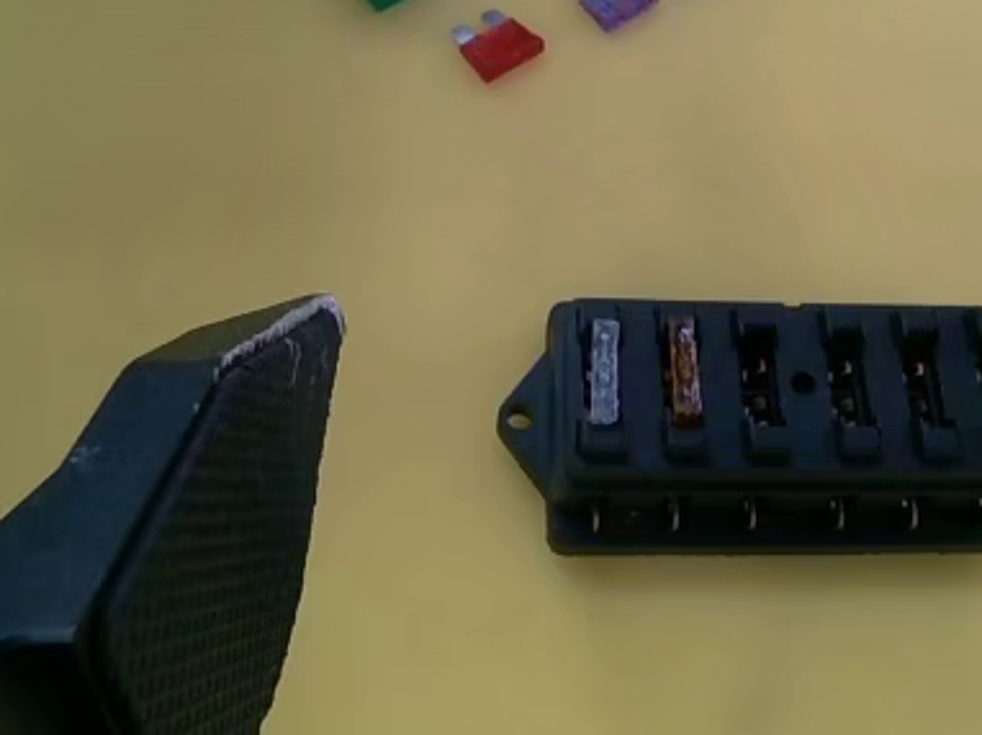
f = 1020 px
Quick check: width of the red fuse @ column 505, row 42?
0.7 in

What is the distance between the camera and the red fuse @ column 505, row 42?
10.0 in

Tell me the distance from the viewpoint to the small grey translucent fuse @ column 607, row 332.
7.6 in

